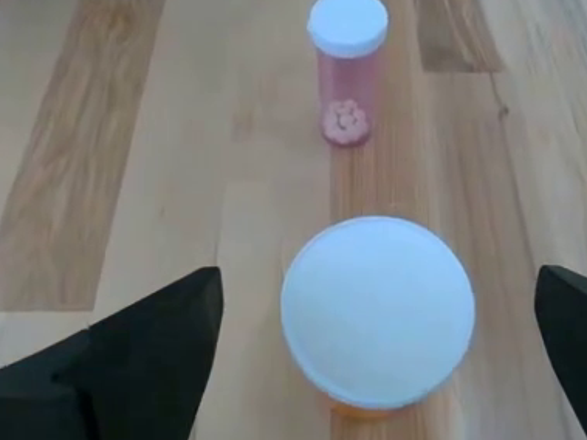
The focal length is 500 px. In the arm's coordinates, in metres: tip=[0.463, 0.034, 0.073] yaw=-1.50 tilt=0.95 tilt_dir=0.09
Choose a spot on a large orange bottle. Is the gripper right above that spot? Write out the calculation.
Large orange bottle: at (377, 318)
Going straight down, the gripper lands at: (378, 302)
Gap right in the picture ≈ -0.001 m
Gap up in the picture ≈ -0.004 m
Picture right, in the arm's axes = (cos(yaw), sin(yaw)) = (cos(-1.50), sin(-1.50)) = (0.071, -0.997)
Picture up, in the arm's axes = (-sin(yaw), cos(yaw)) = (0.997, 0.071)
Move = gap right × picture right + gap up × picture up = -0.001 × (0.071, -0.997) + (-0.004) × (0.997, 0.071) = (-0.004, 0.001) m
Goal = tip + move = (0.463, 0.034) + (-0.004, 0.001) = (0.459, 0.035) m
Distance to move = √((-0.004)² + 0.001²) = 0.004 m
Lined up (within 0.02 m)? 0.004 < 0.02, so yes
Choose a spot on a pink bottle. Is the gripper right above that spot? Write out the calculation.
Pink bottle: at (347, 68)
Going straight down, the gripper lands at: (378, 302)
Gap right in the picture ≈ -0.006 m
Gap up in the picture ≈ 0.091 m
Picture right, in the arm's axes = (cos(yaw), sin(yaw)) = (cos(-1.50), sin(-1.50)) = (0.071, -0.997)
Picture up, in the arm's axes = (-sin(yaw), cos(yaw)) = (0.997, 0.071)
Move = gap right × picture right + gap up × picture up = -0.006 × (0.071, -0.997) + 0.091 × (0.997, 0.071) = (0.090, 0.012) m
Goal = tip + move = (0.463, 0.034) + (0.090, 0.012) = (0.553, 0.046) m
Distance to move = √(0.090² + 0.012²) = 0.091 m
Lined up (within 0.02 m)? 0.091 ≥ 0.02, so no
